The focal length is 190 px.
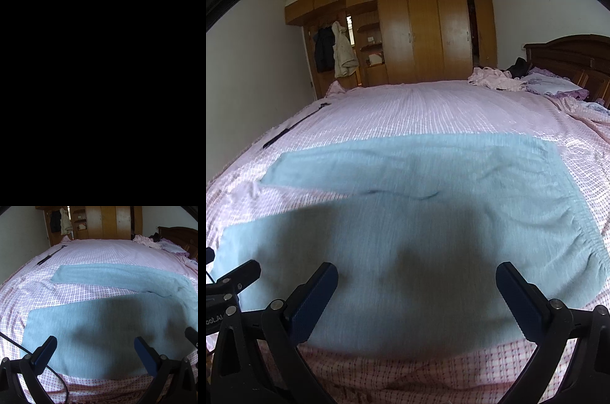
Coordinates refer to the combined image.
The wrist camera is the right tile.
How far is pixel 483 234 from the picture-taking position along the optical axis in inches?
7.51

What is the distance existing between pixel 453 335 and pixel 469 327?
0.02 meters

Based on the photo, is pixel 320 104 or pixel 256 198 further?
pixel 320 104

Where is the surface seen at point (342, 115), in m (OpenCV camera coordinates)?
(-0.263, -0.345, 0.669)

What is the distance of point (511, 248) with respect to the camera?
0.17 meters

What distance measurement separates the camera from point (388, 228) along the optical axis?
21.2 centimetres

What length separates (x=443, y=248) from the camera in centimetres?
18.9

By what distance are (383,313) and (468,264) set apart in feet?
0.31

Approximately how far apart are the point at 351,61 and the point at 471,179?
3154mm

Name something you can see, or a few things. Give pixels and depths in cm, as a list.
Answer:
- pants (417, 249): 19.3 cm

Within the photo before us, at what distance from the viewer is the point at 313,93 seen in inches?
111.08

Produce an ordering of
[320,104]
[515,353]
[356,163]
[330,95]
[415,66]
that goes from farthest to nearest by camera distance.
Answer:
1. [415,66]
2. [330,95]
3. [320,104]
4. [356,163]
5. [515,353]

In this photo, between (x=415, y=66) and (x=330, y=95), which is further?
(x=415, y=66)

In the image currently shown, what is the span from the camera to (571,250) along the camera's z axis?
0.507ft

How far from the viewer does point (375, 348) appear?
135mm

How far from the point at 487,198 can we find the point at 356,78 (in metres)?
3.31

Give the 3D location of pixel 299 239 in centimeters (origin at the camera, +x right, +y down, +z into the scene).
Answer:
(-14.1, 4.6, 21.3)

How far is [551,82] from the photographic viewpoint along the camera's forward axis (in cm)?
85.3
